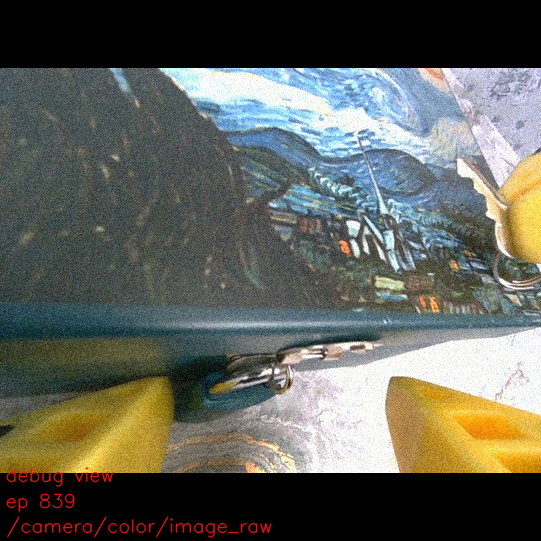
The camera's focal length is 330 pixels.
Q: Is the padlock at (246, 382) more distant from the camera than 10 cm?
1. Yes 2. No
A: 2. No
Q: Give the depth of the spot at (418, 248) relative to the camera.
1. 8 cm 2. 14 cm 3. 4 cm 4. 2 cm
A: 1. 8 cm
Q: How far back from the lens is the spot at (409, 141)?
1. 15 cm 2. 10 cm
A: 2. 10 cm
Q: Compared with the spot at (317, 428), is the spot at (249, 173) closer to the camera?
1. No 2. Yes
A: 2. Yes
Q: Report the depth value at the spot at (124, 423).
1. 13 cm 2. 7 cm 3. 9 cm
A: 2. 7 cm
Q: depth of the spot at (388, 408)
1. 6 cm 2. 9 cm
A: 2. 9 cm
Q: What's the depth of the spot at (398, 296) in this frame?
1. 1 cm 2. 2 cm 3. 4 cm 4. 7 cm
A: 4. 7 cm
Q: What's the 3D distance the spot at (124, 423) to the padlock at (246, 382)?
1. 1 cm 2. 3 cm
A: 2. 3 cm
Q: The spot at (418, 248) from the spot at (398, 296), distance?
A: 2 cm
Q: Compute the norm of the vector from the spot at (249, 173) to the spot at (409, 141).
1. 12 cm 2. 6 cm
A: 2. 6 cm
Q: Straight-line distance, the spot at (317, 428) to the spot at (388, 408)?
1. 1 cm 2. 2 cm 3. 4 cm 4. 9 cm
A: 3. 4 cm
